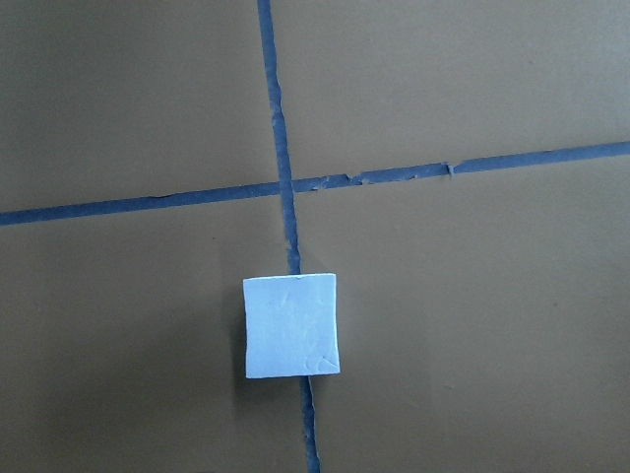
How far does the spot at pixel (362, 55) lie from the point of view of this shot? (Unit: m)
0.355
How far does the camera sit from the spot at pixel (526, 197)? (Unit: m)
0.349
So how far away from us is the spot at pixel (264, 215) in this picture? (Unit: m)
0.348
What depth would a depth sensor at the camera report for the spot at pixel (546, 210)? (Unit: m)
0.349
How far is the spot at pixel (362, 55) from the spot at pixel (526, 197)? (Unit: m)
0.167
